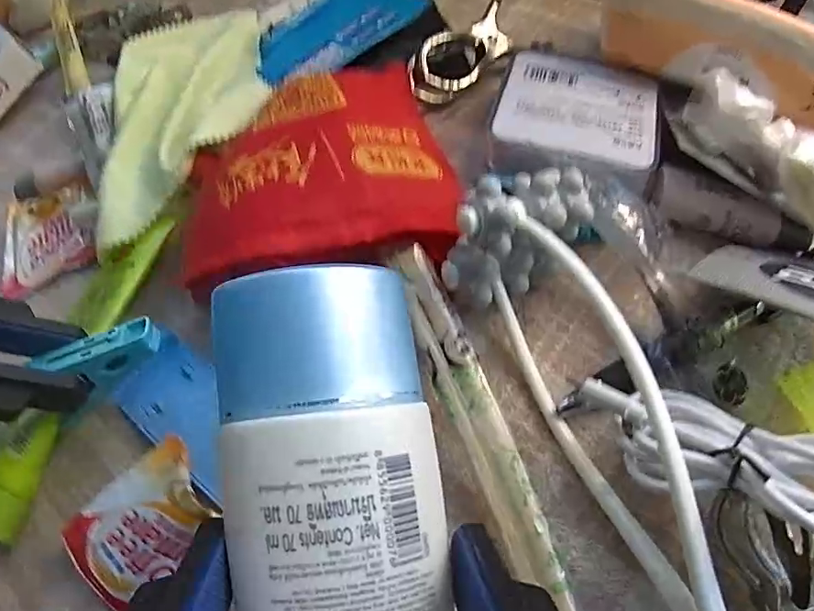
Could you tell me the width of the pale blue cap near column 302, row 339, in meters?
0.029 m
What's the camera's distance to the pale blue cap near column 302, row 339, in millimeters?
110 mm
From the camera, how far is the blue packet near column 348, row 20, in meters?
0.260 m
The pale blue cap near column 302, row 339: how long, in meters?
0.042 m
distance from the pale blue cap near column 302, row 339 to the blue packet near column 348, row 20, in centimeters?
24.2 cm
